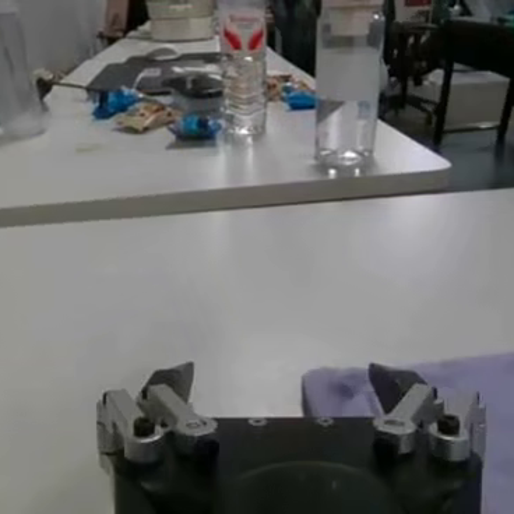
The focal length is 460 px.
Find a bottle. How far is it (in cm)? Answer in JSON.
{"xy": [351, 21], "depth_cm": 41.6}
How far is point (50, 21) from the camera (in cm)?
309.7
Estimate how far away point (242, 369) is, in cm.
24.8
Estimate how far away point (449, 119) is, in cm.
329.3
